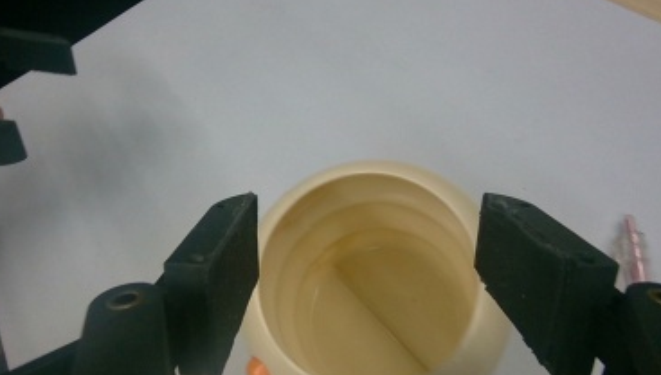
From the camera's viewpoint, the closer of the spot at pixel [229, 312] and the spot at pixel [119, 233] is the spot at pixel [229, 312].
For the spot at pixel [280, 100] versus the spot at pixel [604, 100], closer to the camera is the spot at pixel [604, 100].
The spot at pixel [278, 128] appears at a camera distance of 30 centimeters.
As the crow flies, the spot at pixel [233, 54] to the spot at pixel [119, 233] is 18 centimeters.
